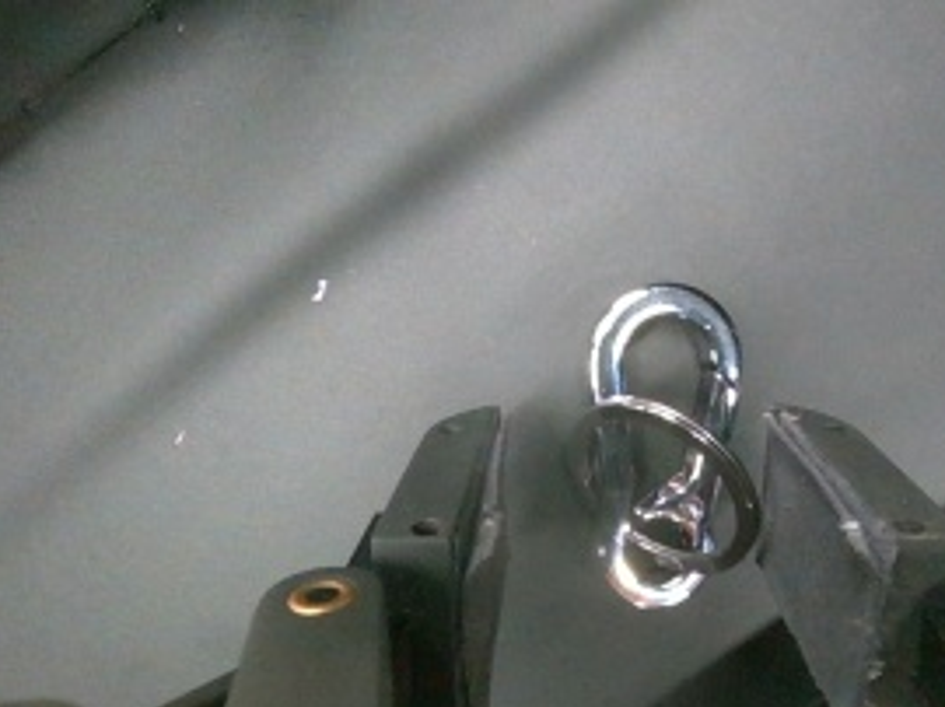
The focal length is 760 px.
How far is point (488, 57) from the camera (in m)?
0.116
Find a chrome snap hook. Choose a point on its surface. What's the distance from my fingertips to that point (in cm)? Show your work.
Where the fingertips would meet: at (628, 470), depth: about 11.4 cm
Chrome snap hook: at (663, 551), depth: about 10.8 cm
Forward = object depth - fingertip depth = 10.8 - 11.4 = -0.6 cm
Right of the fingertips: about 0.4 cm
Down from the fingertips: about 1.1 cm
Straight-line distance = sqrt(forward^2 + right^2 + down^2) = sqrt((-0.6)^2 + 0.4^2 + 1.1^2) = 1.3 cm
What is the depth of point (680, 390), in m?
0.118
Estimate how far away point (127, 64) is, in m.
0.117
